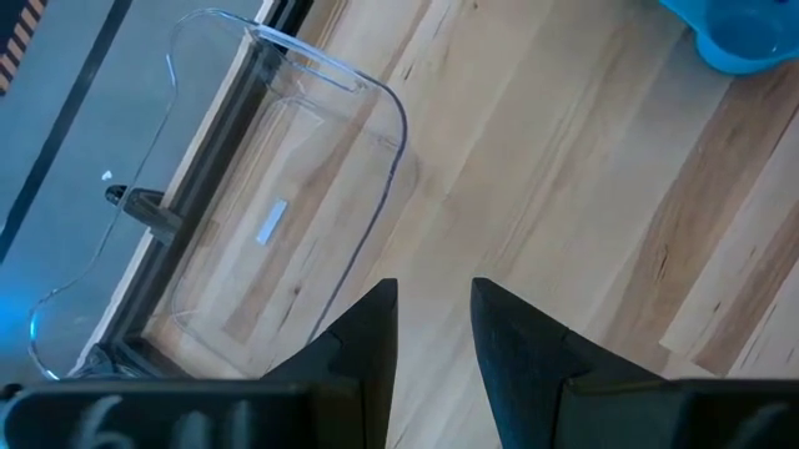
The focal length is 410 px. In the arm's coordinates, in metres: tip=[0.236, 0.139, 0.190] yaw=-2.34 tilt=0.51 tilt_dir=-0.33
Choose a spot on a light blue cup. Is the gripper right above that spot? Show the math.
Light blue cup: at (747, 29)
Going straight down, the gripper lands at: (479, 282)
Offset right in the image ≈ 0.184 m
Offset up in the image ≈ 0.171 m
Image right, in the arm's axes = (cos(yaw), sin(yaw)) = (cos(-2.34), sin(-2.34)) = (-0.696, -0.718)
Image up, in the arm's axes = (-sin(yaw), cos(yaw)) = (0.718, -0.696)
Move = offset right * image right + offset up * image up = 0.184 * (-0.696, -0.718) + 0.171 * (0.718, -0.696) = (-0.005, -0.251) m
Goal = tip + move = (0.236, 0.139) + (-0.005, -0.251) = (0.231, -0.112) m
Distance to move = sqrt((-0.005)^2 + (-0.251)^2) = 0.251 m
Lined up (within 0.02 m)? 0.251 >= 0.02, so no
